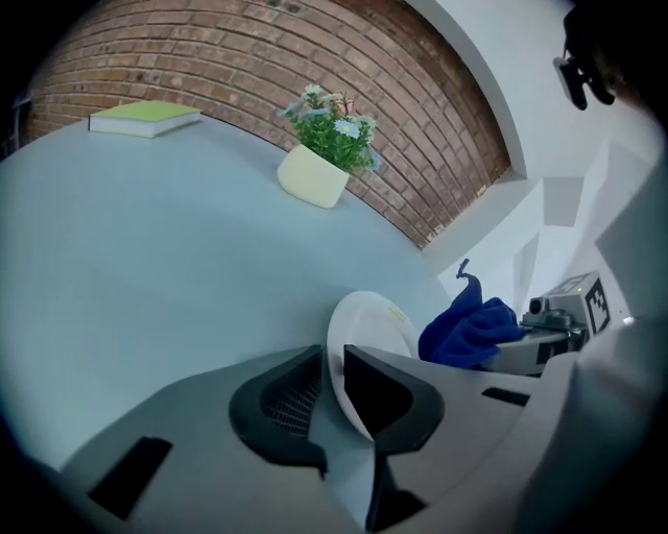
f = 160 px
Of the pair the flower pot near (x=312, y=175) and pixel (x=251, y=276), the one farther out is the flower pot near (x=312, y=175).
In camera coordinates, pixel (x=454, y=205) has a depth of 63.6 centimetres.
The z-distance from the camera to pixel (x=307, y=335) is 11.5 centimetres.
